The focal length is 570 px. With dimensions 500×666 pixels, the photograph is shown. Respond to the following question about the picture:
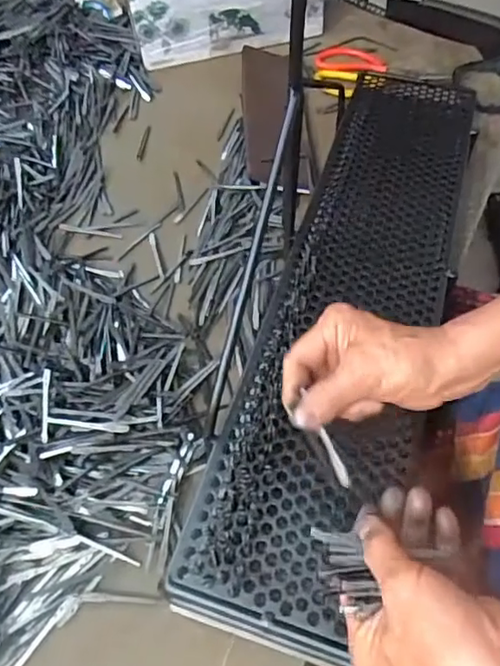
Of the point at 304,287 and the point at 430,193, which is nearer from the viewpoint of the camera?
the point at 304,287

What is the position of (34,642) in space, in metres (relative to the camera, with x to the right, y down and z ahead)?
(-0.148, 0.211, 0.439)

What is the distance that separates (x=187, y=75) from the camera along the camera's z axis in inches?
31.37

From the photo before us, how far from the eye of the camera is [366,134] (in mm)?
607

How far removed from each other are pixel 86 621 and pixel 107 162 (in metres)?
0.491

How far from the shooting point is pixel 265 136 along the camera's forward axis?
65.8 centimetres

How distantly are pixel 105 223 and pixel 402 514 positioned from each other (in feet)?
1.462

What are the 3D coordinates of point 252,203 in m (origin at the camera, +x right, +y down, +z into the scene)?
(0.003, -0.145, 0.626)

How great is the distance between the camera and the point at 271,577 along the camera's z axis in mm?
393

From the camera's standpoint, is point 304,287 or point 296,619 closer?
point 296,619

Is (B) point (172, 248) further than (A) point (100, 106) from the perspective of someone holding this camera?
No

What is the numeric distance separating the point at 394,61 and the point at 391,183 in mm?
313

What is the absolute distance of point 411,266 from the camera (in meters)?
0.520

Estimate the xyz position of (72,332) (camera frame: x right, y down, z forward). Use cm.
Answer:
(-16.1, -0.3, 53.5)

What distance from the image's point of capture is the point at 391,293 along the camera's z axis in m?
0.499

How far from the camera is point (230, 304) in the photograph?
57.7 cm

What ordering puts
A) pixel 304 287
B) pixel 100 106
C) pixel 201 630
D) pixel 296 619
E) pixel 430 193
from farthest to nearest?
pixel 100 106 > pixel 430 193 > pixel 304 287 > pixel 201 630 > pixel 296 619

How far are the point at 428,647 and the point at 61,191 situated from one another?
1.898 feet

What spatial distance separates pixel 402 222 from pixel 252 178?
0.191 metres

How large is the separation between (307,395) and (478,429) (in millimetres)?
170

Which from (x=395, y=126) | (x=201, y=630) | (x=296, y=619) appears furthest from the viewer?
(x=395, y=126)

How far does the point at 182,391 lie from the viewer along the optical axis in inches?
20.43

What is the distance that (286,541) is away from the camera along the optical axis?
403mm
